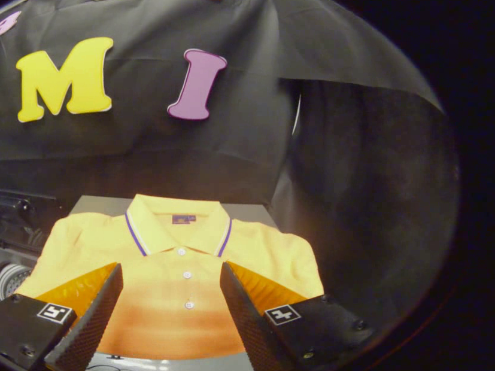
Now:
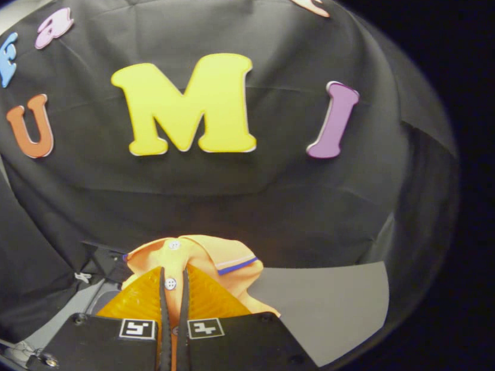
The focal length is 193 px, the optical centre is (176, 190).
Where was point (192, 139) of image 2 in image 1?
[61, 103]
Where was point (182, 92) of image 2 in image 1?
[58, 68]
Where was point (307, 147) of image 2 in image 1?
[167, 107]
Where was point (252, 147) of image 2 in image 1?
[109, 106]
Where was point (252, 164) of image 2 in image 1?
[115, 125]
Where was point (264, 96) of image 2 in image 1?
[121, 65]
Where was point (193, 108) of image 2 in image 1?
[64, 79]
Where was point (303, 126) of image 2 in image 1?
[157, 86]
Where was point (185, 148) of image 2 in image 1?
[57, 112]
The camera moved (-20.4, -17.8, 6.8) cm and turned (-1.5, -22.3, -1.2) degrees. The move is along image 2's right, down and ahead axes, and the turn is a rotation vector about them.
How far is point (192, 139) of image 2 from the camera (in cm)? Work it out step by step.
Same point in image 1: (61, 103)
Lens distortion: too large to triangulate
Depth by eye: about 50.3 cm
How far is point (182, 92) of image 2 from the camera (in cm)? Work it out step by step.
Same point in image 1: (58, 68)
Lens distortion: too large to triangulate
Depth by eye: about 42.5 cm
